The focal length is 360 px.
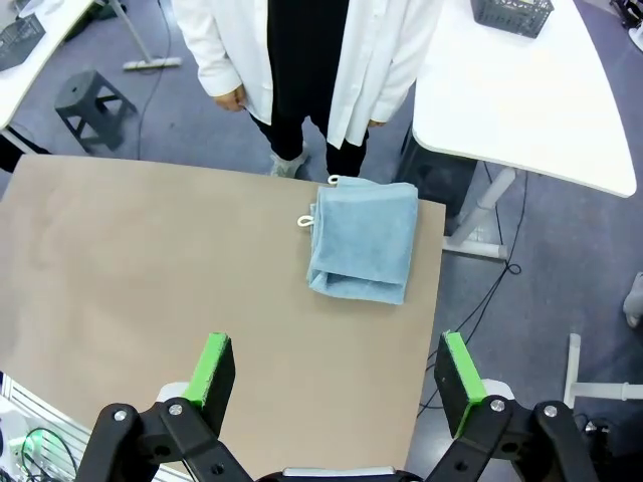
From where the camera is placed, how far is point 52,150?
192.8cm

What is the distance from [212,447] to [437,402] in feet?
4.898

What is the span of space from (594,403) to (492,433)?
1.836 m

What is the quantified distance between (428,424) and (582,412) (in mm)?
772

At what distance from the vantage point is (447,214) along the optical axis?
1.593 m

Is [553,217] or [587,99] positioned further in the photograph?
[553,217]

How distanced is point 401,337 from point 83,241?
0.703 metres

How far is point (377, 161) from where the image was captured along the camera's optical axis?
1.710 metres

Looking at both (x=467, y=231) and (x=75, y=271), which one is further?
(x=467, y=231)

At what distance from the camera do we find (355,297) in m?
0.590

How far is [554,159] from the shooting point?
69.6cm

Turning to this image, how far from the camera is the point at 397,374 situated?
1.896 ft

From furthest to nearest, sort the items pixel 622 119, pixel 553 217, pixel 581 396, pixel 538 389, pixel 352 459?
pixel 622 119, pixel 553 217, pixel 538 389, pixel 581 396, pixel 352 459

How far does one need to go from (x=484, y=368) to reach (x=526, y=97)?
1090 mm

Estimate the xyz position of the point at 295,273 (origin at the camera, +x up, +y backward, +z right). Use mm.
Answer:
(-44, -645, -49)

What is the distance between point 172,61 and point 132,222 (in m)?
1.868

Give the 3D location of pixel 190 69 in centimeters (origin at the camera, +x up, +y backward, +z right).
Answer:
(114.7, -202.2, -85.1)

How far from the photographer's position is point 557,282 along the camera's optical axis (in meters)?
1.457

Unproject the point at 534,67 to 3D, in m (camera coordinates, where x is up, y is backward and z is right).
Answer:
(0.494, -0.784, 0.575)

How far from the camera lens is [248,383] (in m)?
0.590

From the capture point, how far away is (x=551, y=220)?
1552mm

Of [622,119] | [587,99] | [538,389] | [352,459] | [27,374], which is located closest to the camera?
[352,459]
